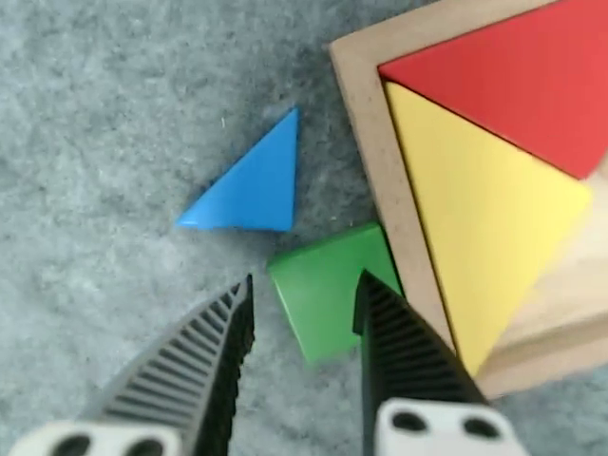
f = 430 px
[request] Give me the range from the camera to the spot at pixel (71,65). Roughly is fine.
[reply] 11 cm
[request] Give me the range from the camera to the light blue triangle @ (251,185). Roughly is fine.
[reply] 11 cm
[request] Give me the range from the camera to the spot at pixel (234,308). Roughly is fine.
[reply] 10 cm
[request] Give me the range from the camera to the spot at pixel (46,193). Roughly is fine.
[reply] 12 cm
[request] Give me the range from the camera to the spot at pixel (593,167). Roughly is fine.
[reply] 11 cm
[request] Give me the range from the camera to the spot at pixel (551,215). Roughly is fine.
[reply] 11 cm
